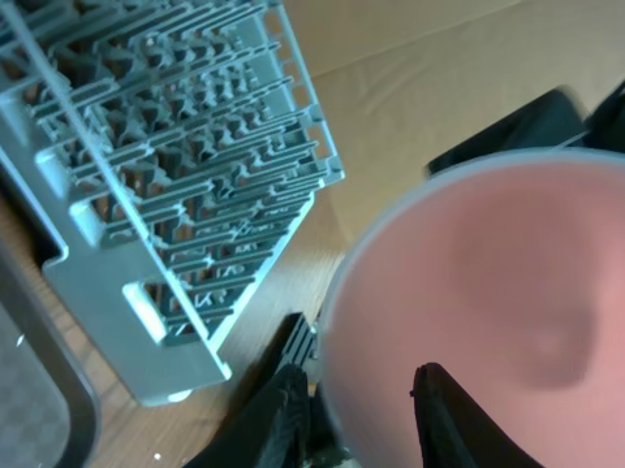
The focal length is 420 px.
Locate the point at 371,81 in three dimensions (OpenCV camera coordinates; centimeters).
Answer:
(12.1, -30.9, 84.6)

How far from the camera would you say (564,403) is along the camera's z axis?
114 mm

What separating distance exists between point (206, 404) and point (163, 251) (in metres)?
0.176

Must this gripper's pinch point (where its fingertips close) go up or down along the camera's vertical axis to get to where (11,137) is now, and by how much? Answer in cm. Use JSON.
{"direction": "up", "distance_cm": 9.7}

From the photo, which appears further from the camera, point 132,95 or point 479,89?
point 479,89

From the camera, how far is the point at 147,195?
44.4 centimetres

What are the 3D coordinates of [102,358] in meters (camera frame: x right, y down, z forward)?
(-0.178, 0.106, 0.379)

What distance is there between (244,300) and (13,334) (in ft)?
0.704

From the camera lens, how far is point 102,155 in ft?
0.975

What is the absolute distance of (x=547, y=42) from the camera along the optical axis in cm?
75.0

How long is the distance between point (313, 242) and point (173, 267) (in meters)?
0.427

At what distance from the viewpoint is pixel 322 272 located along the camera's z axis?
2.762 feet

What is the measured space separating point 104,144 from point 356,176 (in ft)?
1.982

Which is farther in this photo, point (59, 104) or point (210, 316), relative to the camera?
point (210, 316)

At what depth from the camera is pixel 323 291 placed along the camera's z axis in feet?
2.712

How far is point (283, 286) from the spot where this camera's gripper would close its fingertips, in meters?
0.602

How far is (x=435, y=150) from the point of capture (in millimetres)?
882

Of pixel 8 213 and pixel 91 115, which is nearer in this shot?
pixel 8 213

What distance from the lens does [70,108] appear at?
0.931ft

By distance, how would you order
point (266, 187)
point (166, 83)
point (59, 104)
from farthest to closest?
point (266, 187)
point (166, 83)
point (59, 104)

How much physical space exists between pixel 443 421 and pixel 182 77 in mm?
545

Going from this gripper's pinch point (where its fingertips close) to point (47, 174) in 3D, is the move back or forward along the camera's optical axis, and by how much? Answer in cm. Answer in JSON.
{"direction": "forward", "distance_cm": 21.2}

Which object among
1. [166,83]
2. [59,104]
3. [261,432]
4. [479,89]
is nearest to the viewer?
[261,432]

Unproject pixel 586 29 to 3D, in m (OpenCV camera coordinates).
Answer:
(0.507, -0.381, 0.728)

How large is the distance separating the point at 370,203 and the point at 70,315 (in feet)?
2.282

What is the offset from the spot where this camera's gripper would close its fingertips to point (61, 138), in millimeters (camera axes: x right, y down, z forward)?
(-176, -98, 206)

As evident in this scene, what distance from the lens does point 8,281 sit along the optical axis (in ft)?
1.038
